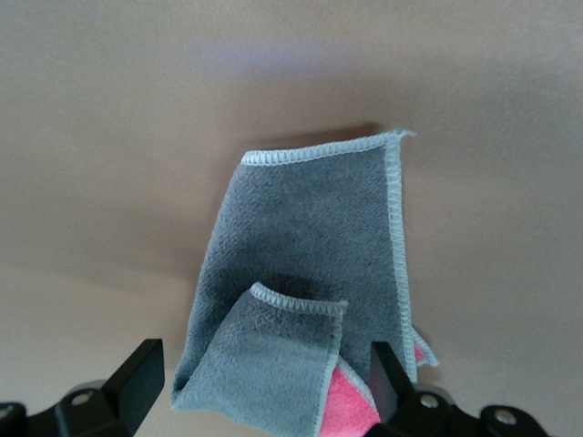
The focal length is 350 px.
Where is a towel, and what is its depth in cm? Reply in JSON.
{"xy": [302, 281], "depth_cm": 17.9}
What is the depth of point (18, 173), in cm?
17.1
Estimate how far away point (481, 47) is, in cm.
12.7
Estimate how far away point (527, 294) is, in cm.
17.6
